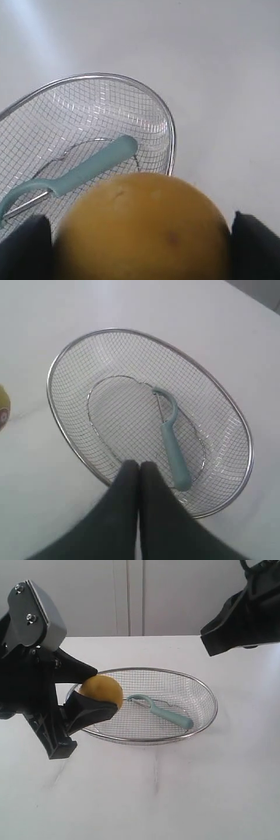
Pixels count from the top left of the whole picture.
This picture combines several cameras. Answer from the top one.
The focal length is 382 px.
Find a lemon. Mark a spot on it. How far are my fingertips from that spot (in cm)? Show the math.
Where the fingertips would meet: at (141, 242), depth ≈ 12.0 cm
Lemon: at (141, 259), depth ≈ 9.9 cm
Ahead = object depth − fingertip depth = 9.9 − 12.0 = -2.1 cm
Right of the fingertips ≈ 0.0 cm
Down from the fingertips ≈ -0.1 cm
Straight-line distance = √(ahead² + right² + down²) = √((-2.1)² + 0.0² + (-0.1)²) = 2.1 cm
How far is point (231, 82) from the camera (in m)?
0.454
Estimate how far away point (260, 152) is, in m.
0.390
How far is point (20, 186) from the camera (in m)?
0.401
